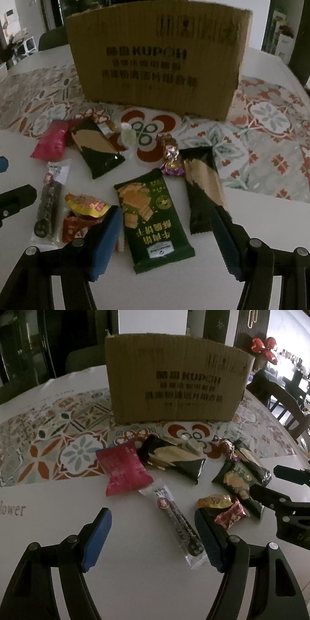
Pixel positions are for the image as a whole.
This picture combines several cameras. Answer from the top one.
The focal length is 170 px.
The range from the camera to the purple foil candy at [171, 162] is 17 centimeters.
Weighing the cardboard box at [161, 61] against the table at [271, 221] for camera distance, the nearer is the table.
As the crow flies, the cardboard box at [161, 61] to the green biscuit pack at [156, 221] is 17 centimeters.
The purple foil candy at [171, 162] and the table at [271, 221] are 12 centimeters apart.
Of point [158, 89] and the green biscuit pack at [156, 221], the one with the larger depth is point [158, 89].
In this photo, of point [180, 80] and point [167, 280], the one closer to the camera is point [167, 280].
